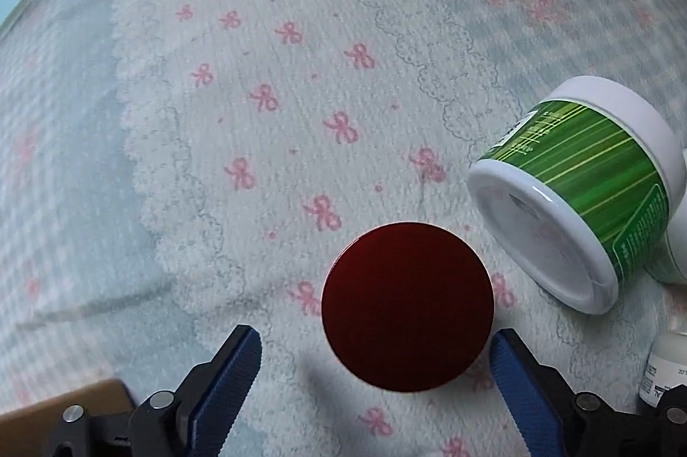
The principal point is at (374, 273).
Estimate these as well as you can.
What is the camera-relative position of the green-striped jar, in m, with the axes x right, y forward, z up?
(0.052, 0.075, 0.014)
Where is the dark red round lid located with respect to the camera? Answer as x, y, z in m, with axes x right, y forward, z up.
(0.008, 0.095, -0.017)
